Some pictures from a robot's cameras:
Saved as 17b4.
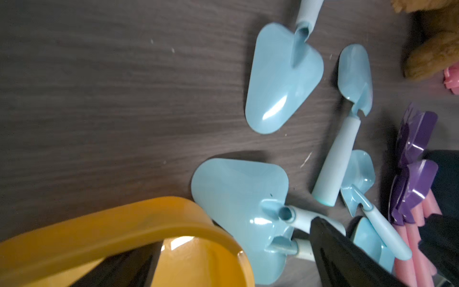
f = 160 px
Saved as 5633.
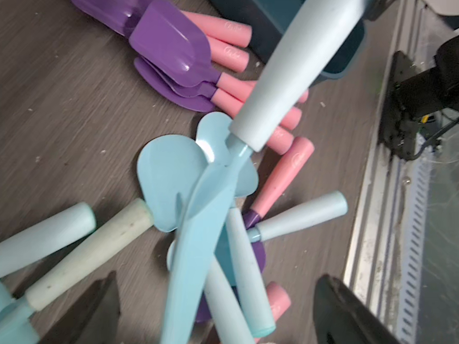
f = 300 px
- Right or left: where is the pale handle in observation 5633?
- Left.
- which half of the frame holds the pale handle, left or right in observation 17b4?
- Right.
